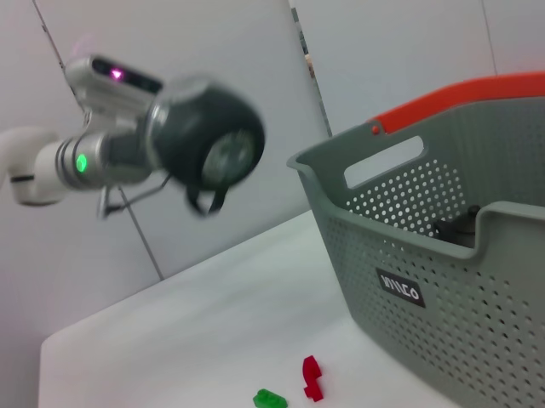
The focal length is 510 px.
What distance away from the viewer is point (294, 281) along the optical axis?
0.71 meters

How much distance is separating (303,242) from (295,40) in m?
0.36

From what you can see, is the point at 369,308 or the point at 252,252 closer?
the point at 369,308

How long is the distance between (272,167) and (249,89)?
14.4 cm

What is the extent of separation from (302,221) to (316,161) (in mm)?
373

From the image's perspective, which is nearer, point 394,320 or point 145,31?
point 394,320

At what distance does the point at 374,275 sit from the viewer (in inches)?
17.41

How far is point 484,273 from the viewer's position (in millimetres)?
309

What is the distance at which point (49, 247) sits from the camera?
2.665 ft

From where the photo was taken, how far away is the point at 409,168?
1.975 ft

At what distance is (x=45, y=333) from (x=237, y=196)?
380 mm

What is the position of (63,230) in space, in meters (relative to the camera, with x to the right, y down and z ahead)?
(-0.337, 0.039, 0.816)

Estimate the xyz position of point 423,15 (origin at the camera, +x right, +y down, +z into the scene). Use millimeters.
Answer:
(182, -238, 650)

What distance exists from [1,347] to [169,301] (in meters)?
0.28

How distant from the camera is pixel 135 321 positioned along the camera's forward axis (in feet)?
2.50

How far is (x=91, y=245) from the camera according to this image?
0.83m

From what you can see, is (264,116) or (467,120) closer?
(467,120)

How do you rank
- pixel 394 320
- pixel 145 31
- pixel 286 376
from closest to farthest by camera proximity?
pixel 394 320 → pixel 286 376 → pixel 145 31

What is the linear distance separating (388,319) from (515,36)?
0.33 metres

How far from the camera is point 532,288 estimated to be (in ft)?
0.92

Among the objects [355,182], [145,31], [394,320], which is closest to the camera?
[394,320]

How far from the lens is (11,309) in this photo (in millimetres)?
806

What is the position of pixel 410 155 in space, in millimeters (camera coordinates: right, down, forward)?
(202, -76, 788)
